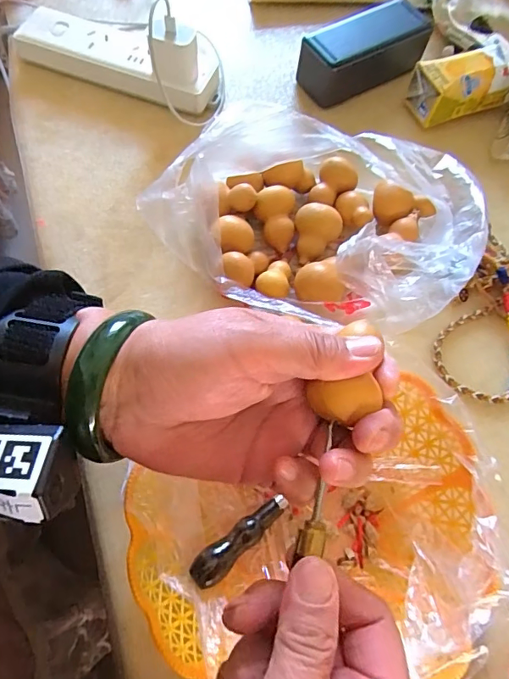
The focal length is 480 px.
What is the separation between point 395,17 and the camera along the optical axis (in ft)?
1.500

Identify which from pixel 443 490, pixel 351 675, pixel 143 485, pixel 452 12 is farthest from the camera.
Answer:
pixel 452 12

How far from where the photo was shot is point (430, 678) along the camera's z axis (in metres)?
0.253

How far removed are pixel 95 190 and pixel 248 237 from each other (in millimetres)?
151

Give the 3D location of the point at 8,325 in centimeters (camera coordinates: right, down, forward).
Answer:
(-11.1, -0.7, 21.4)

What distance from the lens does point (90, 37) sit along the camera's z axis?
0.448m

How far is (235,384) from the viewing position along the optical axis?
20.0cm

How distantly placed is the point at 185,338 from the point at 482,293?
292 mm

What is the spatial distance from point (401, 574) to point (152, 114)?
43.4cm

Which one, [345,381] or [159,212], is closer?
[345,381]

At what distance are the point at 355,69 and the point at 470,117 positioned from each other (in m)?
0.129

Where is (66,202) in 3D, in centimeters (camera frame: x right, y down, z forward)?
(-16.4, -12.1, 40.6)

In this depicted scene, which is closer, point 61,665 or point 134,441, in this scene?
point 134,441

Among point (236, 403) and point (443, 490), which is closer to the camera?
point (236, 403)

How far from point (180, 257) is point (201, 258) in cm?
1.5

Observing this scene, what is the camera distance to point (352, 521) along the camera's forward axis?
32.6 centimetres

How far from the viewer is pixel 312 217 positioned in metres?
0.378

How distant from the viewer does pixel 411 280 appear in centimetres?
29.5

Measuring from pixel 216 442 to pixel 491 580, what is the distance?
0.159 meters

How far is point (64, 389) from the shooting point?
211 millimetres

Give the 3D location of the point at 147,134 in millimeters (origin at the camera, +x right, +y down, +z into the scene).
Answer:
(-102, -197, 442)

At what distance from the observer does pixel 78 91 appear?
1.524ft

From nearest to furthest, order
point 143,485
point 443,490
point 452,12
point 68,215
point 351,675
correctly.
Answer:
point 351,675 < point 143,485 < point 443,490 < point 68,215 < point 452,12
